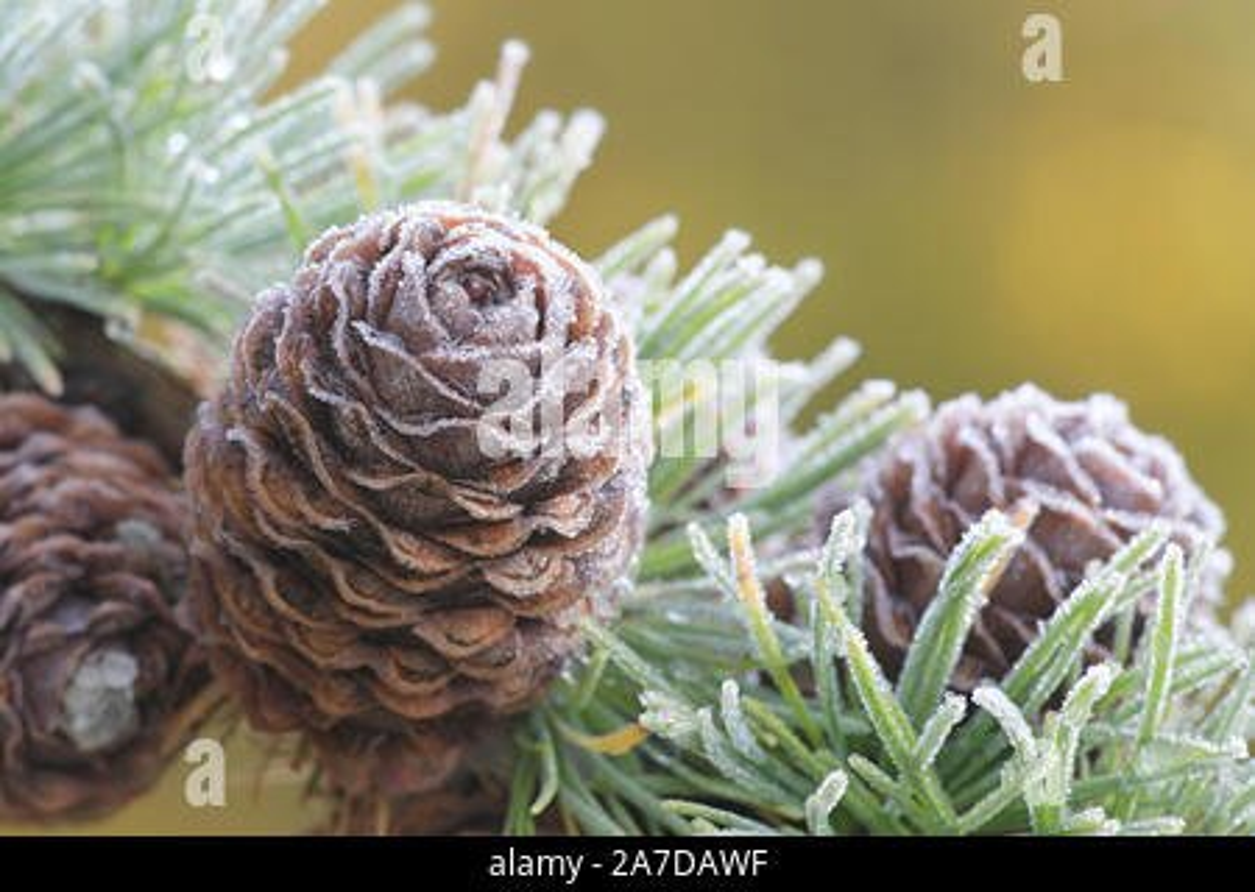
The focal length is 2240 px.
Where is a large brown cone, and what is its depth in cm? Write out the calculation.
Pixel: (414, 489)
Endpoints: (336, 779), (486, 216)
Size in the image = √((486 - 336)² + (779 - 216)²) = 583 px
Physical size ≈ 2.9 cm
Depth = focal length · physical size / size in the image = 2240 · 2.9 / 583 = 11.1 cm
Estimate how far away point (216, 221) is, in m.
0.14
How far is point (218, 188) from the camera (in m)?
0.14
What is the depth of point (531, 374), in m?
0.11
